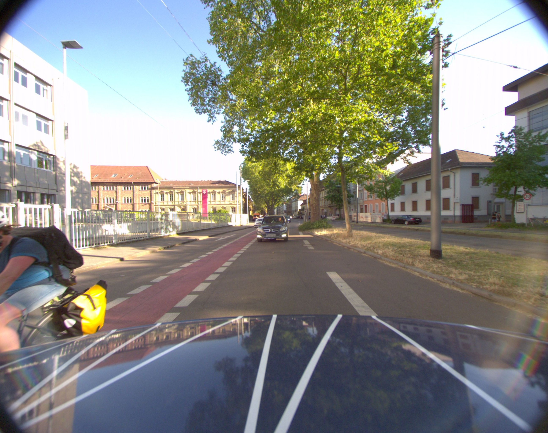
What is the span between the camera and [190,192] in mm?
54940

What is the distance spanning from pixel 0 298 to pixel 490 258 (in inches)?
412

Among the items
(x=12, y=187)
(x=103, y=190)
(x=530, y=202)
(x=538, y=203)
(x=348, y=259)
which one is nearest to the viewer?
(x=348, y=259)

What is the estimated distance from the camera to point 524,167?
55.9 ft

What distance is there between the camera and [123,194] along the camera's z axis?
53472 mm

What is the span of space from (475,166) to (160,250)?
37.3 m

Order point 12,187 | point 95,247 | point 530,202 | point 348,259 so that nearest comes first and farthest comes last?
1. point 348,259
2. point 95,247
3. point 530,202
4. point 12,187

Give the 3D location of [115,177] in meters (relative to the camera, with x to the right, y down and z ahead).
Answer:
(-44.72, -11.45, 53.88)

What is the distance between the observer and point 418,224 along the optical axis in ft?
91.6

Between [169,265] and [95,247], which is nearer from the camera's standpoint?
[169,265]

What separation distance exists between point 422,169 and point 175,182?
60.7m

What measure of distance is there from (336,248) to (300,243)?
242cm

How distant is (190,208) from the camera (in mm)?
54943

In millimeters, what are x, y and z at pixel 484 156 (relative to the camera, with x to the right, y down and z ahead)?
(32385, -9626, 29738)

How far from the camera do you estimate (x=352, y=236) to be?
1053cm

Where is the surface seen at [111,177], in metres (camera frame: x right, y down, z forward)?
(-45.90, -11.56, 53.95)

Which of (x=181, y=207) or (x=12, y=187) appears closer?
(x=12, y=187)

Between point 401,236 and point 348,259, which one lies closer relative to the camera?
point 348,259

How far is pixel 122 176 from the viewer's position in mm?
54513

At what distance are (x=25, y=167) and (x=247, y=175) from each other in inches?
1831

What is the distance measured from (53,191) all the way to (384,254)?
3856cm

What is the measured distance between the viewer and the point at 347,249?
8.55 metres

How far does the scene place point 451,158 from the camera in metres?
30.1
